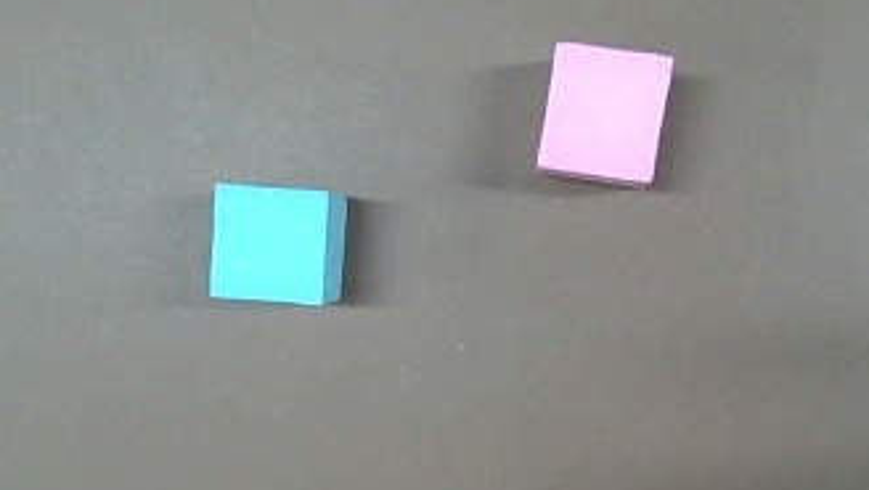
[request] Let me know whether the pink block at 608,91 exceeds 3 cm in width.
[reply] Yes.
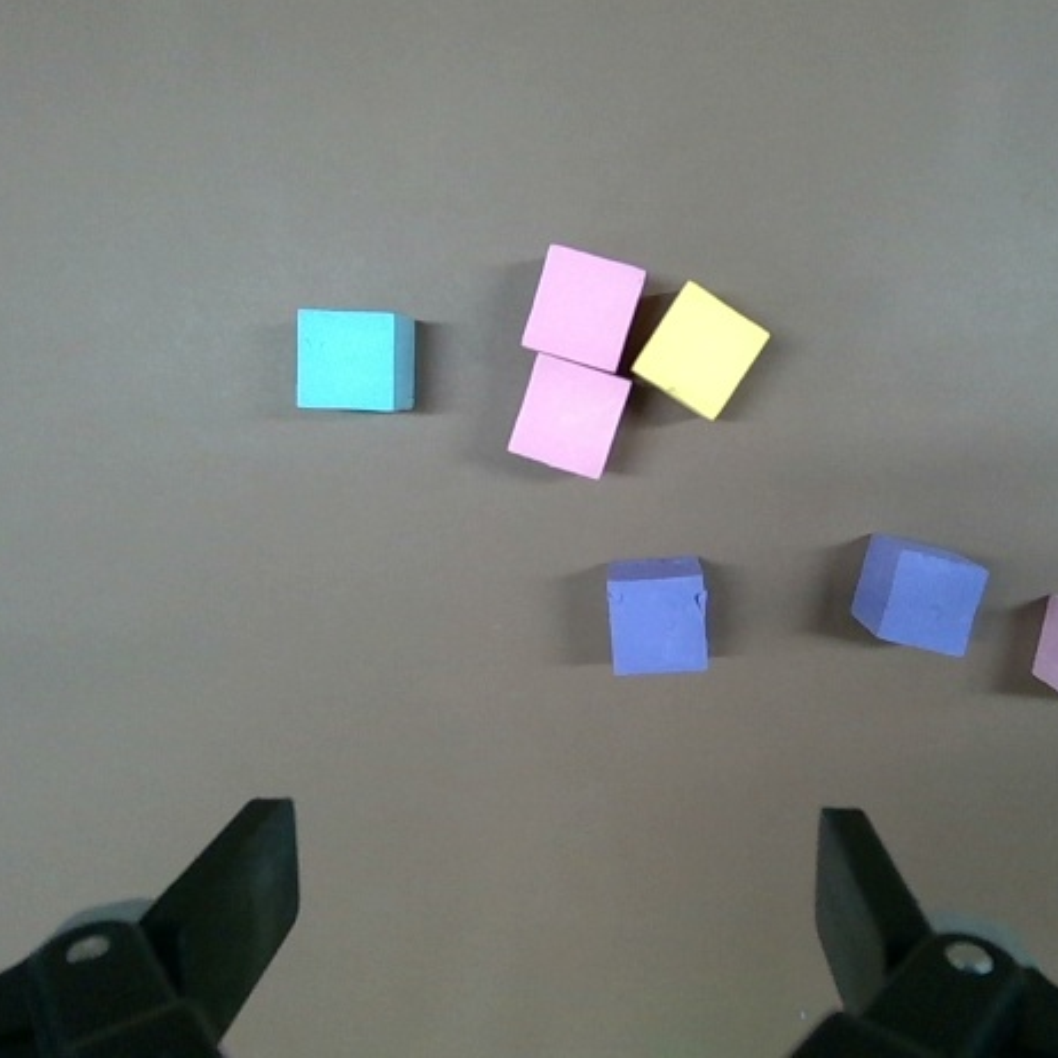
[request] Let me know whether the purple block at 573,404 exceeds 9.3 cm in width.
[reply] No.
